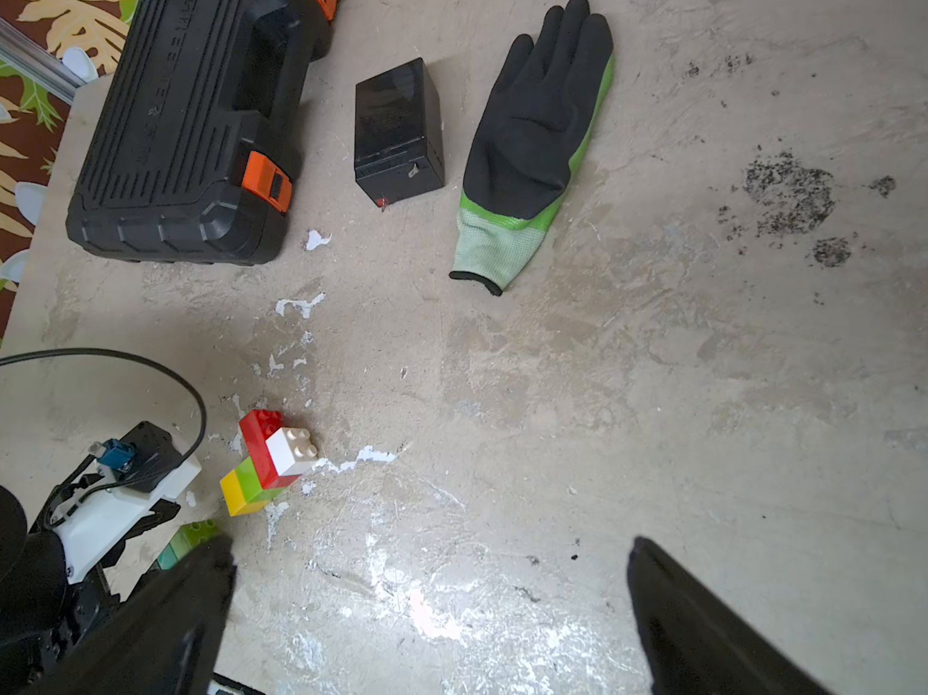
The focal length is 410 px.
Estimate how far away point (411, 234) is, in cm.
38.0
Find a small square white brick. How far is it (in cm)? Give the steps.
Position in the image: (288, 444)
Endpoints: (283, 428), (302, 473)
Apparent span = sqrt((302 - 283)**2 + (473 - 428)**2) = 49 px
Real span ~ 4.0 cm
Distance = focal length * real span / apparent span = 410 * 4.0 / 49 = 33.5 cm
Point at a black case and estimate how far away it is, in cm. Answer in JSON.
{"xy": [228, 31], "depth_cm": 42.9}
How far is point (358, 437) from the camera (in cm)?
35.5
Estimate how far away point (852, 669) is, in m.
0.216
